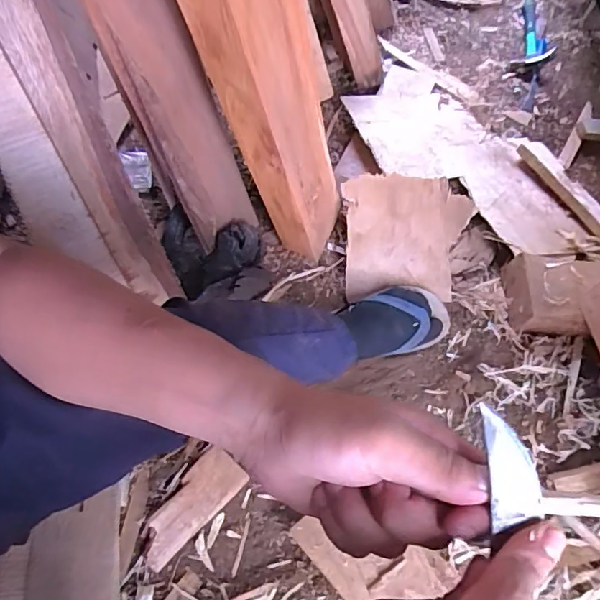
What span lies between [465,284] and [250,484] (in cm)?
47.1

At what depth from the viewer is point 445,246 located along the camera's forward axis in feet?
2.65

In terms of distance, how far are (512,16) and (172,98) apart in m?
1.13

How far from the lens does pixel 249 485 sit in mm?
685

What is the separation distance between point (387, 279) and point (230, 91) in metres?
0.39

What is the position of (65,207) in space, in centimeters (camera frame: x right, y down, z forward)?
(-26.1, -10.3, 55.9)

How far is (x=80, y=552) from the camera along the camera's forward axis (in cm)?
51.6

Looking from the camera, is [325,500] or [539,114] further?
[539,114]

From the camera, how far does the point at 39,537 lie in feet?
1.69

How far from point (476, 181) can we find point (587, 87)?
0.54 m

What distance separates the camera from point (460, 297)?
32.79 inches

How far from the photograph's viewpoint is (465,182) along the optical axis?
3.120 feet

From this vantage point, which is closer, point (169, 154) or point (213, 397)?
point (213, 397)

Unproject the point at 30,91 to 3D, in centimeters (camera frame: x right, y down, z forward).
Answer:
(-25.5, -19.7, 48.0)

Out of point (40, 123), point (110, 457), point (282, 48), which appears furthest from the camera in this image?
point (282, 48)

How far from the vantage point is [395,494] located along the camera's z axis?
221 millimetres

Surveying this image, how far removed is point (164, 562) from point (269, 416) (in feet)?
1.59

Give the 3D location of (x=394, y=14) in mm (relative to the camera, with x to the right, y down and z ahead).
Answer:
(231, -701, 1275)

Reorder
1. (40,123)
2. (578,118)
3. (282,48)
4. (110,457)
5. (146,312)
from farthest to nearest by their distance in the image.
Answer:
(578,118) > (282,48) > (40,123) > (110,457) > (146,312)

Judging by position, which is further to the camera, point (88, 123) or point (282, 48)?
point (282, 48)

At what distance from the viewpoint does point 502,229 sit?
34.49 inches

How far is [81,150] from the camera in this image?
52.5cm

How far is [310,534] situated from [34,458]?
37.8 centimetres
